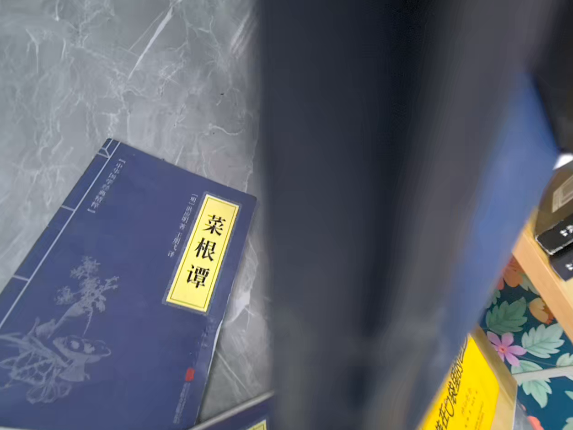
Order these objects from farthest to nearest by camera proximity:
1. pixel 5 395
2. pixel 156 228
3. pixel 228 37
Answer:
pixel 228 37, pixel 156 228, pixel 5 395

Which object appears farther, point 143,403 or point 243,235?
point 243,235

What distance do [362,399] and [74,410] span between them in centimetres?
18.6

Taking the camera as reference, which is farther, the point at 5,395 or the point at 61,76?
the point at 61,76

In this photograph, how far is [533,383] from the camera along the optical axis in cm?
45.5

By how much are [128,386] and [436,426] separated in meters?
0.260

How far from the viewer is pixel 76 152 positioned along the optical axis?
0.263m

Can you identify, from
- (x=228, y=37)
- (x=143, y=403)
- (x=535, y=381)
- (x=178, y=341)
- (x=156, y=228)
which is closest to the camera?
(x=143, y=403)

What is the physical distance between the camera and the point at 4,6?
0.923ft

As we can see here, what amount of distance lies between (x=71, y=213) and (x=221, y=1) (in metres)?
0.361

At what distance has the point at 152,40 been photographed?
1.151 ft

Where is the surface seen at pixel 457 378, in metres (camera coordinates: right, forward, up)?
(0.185, 0.316, -0.164)

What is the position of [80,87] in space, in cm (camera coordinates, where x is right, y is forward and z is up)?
(-17.4, 28.6, 10.3)

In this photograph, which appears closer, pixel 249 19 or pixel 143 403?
pixel 143 403

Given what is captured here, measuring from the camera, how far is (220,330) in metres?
0.263

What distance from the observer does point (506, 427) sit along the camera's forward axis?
346mm

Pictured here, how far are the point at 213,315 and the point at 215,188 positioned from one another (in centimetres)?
10.5

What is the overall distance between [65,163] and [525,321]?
1.956ft

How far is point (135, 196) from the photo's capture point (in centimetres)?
26.1

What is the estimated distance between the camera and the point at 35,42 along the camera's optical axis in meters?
0.283

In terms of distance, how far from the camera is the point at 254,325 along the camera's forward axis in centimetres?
28.0

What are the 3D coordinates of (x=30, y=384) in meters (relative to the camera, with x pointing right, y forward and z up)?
(-0.139, 0.192, -0.087)

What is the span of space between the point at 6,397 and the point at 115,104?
0.703ft
